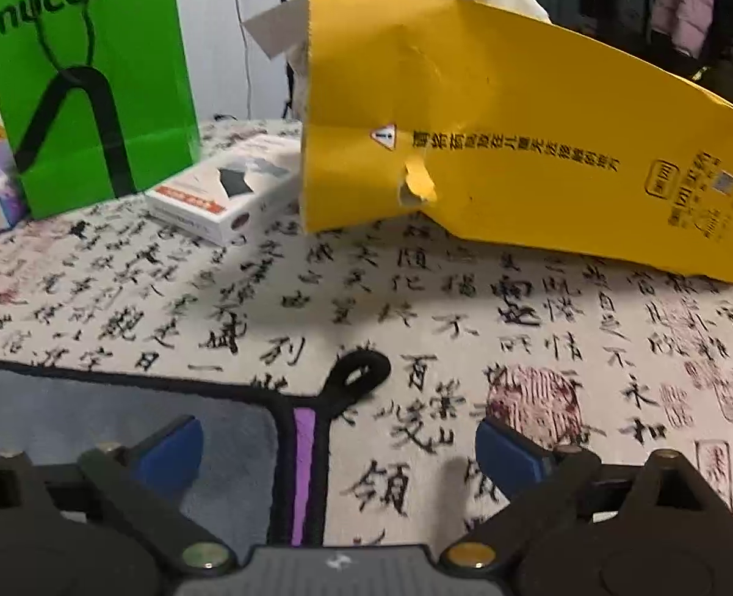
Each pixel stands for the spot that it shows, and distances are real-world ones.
Input: How much is the distance from pixel column 301, row 289 to pixel column 273, row 26? A rough figure will do.
Output: 0.14 m
Input: Pixel column 708, row 240 closer than pixel column 160, row 36?
Output: yes
Input: Am I right that pixel column 301, row 289 is closer to the camera than pixel column 588, row 190, or not?
Output: no
